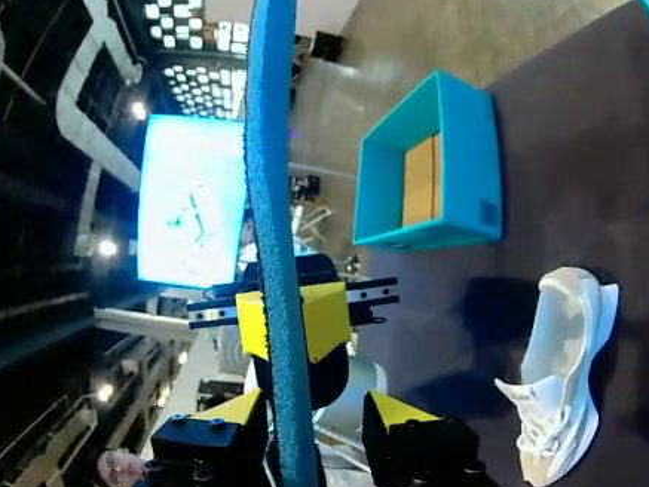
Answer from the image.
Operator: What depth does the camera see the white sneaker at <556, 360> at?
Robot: 0.26 m
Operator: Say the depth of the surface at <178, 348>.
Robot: 6.05 m
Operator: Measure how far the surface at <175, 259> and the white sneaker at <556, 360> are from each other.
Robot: 1.90 m
